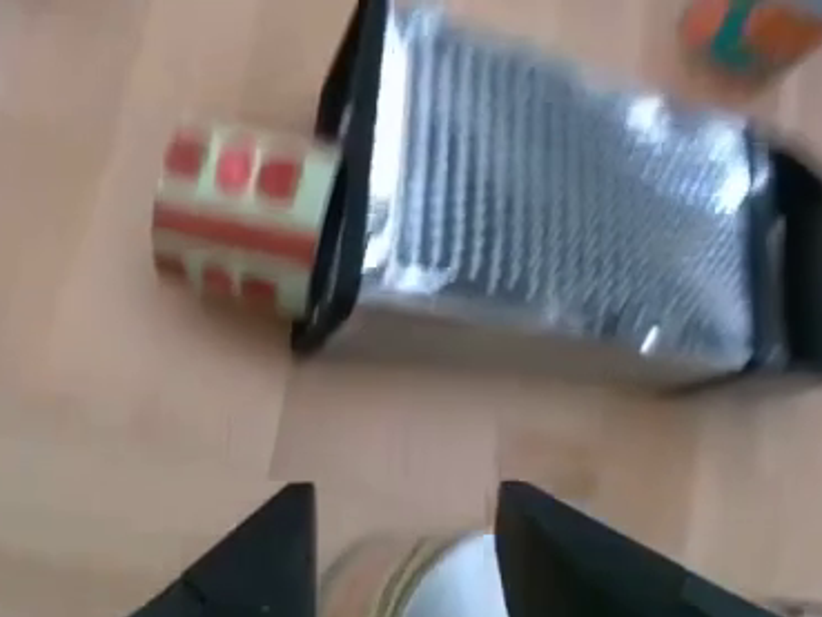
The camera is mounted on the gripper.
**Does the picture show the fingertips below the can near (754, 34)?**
yes

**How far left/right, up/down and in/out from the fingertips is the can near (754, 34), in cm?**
right 18.8 cm, up 9.8 cm and forward 28.8 cm

